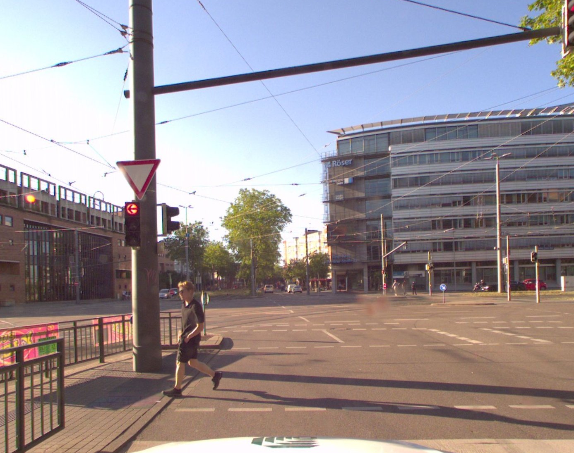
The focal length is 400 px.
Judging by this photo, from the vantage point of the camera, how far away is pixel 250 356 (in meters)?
8.56

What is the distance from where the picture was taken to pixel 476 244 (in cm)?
5896

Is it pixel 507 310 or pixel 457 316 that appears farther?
pixel 507 310

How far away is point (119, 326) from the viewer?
8942 mm

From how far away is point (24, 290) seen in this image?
59659mm

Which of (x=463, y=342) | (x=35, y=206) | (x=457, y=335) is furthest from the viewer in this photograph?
(x=35, y=206)

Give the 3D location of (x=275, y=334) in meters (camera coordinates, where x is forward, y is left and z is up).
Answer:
(12.49, 0.36, -3.43)

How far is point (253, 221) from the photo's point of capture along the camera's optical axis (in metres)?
68.8

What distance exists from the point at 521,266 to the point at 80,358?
6388 centimetres

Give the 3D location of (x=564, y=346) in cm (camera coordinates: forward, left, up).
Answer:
(934, -658, -282)

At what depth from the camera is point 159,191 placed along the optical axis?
7.85 metres

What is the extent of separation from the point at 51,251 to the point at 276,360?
67394 mm

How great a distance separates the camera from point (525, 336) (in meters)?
11.2

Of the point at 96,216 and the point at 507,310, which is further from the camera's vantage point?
the point at 96,216

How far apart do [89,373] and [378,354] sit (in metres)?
5.82

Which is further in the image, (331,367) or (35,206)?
(35,206)

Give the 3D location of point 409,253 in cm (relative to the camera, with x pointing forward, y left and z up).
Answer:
(5999, -1817, -408)

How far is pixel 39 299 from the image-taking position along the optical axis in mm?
61182

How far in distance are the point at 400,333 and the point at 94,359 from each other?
874 centimetres

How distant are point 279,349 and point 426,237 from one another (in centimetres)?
5431

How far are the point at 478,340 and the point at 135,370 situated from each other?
8667 millimetres

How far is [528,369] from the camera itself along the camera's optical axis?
6.88 m

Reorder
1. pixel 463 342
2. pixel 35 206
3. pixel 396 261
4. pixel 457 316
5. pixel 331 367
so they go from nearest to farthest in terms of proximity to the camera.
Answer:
pixel 331 367 → pixel 463 342 → pixel 457 316 → pixel 396 261 → pixel 35 206
